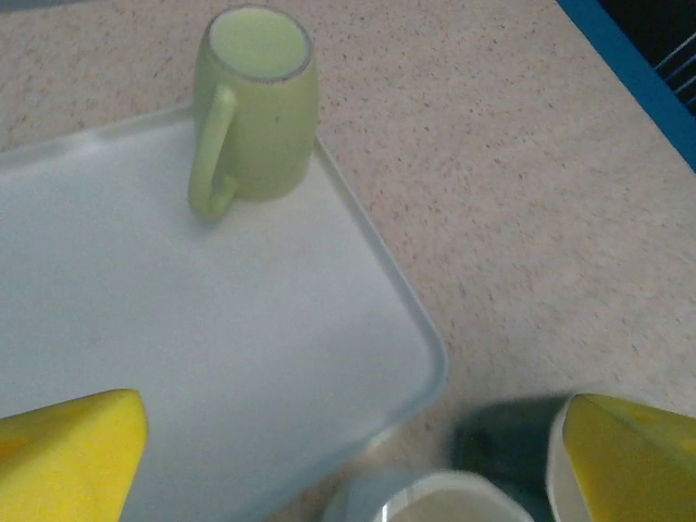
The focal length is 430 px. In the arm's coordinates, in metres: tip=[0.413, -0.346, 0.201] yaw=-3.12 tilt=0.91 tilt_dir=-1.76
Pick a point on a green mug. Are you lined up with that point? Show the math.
Green mug: at (257, 81)
Going straight down, the gripper lands at: (279, 433)
Error right in the image ≈ -0.032 m
Error up in the image ≈ 0.166 m
Image right, in the arm's axes = (cos(yaw), sin(yaw)) = (cos(-3.12), sin(-3.12)) = (-1.000, -0.022)
Image up, in the arm's axes = (-sin(yaw), cos(yaw)) = (0.022, -1.000)
Move = error right × image right + error up × image up = -0.032 × (-1.000, -0.022) + 0.166 × (0.022, -1.000) = (0.036, -0.165) m
New position = tip + move = (0.413, -0.346) + (0.036, -0.165) = (0.449, -0.511) m
Distance to move = √(0.036² + (-0.165)²) = 0.169 m
Lined up (within 0.02 m)? 0.169 ≥ 0.02, so no
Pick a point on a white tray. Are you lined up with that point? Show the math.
White tray: at (274, 339)
Going straight down, the gripper lands at: (279, 433)
Error right in the image ≈ -0.007 m
Error up in the image ≈ 0.056 m
Image right, in the arm's axes = (cos(yaw), sin(yaw)) = (cos(-3.12), sin(-3.12)) = (-1.000, -0.022)
Image up, in the arm's axes = (-sin(yaw), cos(yaw)) = (0.022, -1.000)
Move = error right × image right + error up × image up = -0.007 × (-1.000, -0.022) + 0.056 × (0.022, -1.000) = (0.008, -0.056) m
New position = tip + move = (0.413, -0.346) + (0.008, -0.056) = (0.421, -0.402) m
Distance to move = √(0.008² + (-0.056)²) = 0.057 m
Lined up (within 0.02 m)? 0.057 ≥ 0.02, so no
